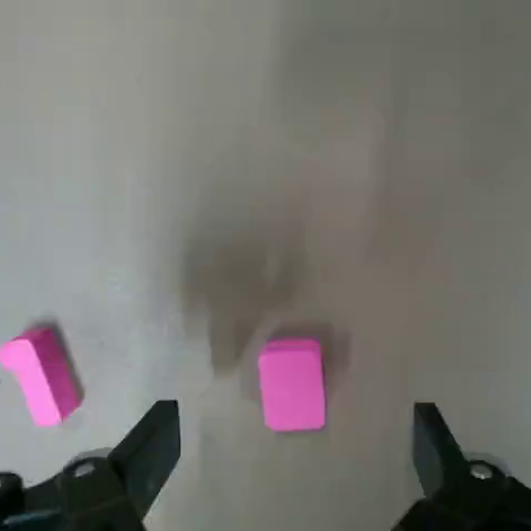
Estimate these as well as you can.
Operator: What's the depth of the pink block located at [33, 354] in this frame?
Robot: around 163 millimetres
Operator: what length is the pink block located at [33, 354]
Robot: around 37 millimetres
